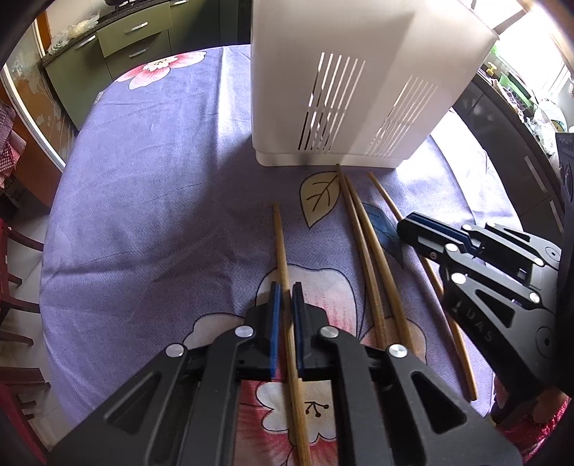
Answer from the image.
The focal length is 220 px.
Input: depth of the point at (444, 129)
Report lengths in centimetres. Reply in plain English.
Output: From the viewpoint of this photo, the point at (444, 129) is 23.0 centimetres away.
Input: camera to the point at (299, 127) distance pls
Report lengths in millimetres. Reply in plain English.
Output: Measured from the camera, the point at (299, 127) is 123 millimetres away.
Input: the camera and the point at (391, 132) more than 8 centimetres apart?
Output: Yep.
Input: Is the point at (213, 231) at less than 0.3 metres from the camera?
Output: Yep.
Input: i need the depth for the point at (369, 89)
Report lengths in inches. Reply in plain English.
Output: The range from the camera to the point at (369, 89) is 3.7 inches.
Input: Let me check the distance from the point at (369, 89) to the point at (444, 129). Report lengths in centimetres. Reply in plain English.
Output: The real-world distance between the point at (369, 89) and the point at (444, 129) is approximately 24.0 centimetres.
